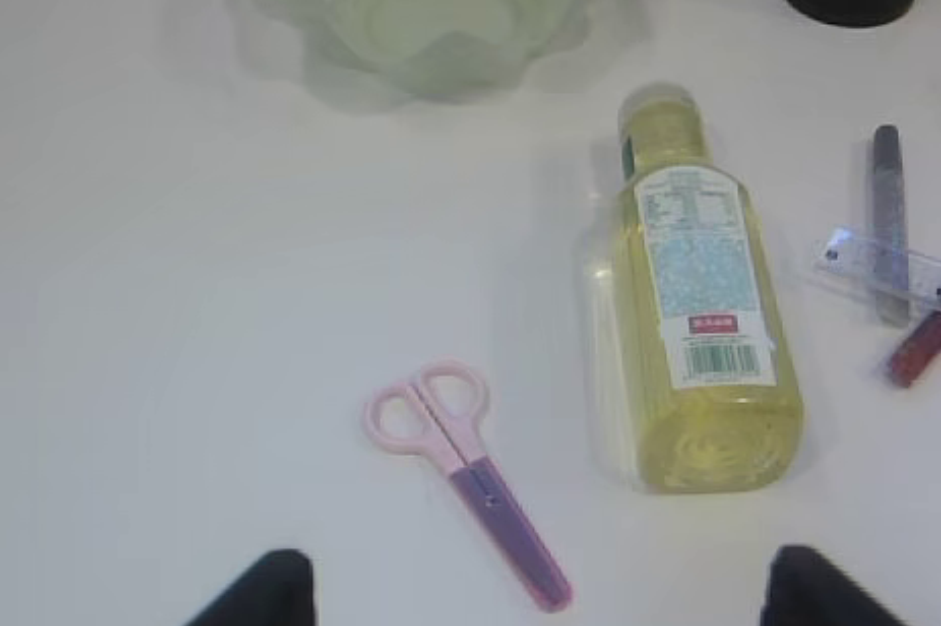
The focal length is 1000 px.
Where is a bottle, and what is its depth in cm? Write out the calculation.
Pixel: (714, 401)
Edges: (617, 299), (768, 277)
Apparent span = √((768 - 617)² + (299 - 277)²) = 153 px
Physical span ≈ 6.0 cm
Depth = focal length × physical span / apparent span = 1000 × 6.0 / 153 = 39.2 cm
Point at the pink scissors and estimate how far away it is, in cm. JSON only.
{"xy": [448, 437], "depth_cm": 41.9}
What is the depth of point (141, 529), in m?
0.396
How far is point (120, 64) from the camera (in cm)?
58.3
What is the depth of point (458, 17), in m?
0.609
